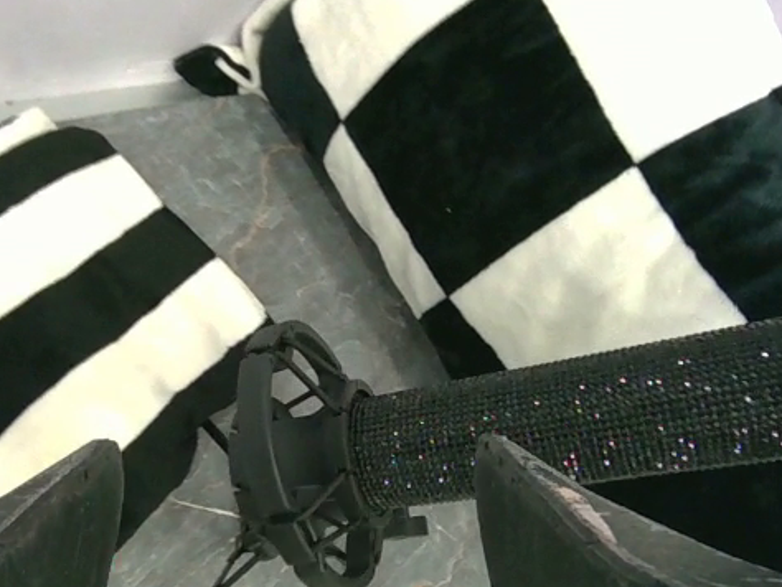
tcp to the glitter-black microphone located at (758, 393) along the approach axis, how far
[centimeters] About 3.1 centimetres, forward only.
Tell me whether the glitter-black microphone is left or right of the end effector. I'd say right.
